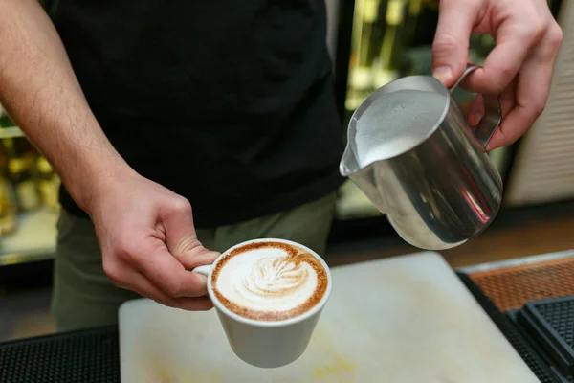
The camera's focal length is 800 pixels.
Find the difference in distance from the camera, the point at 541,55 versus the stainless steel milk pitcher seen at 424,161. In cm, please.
8.5
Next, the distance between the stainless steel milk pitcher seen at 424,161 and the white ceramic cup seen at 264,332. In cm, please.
14.8
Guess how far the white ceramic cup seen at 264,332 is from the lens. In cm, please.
51.1
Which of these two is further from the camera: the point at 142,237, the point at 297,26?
point at 297,26
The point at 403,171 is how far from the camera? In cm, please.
49.7
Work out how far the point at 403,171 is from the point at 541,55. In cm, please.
16.5
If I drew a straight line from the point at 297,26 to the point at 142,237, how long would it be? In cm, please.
25.1
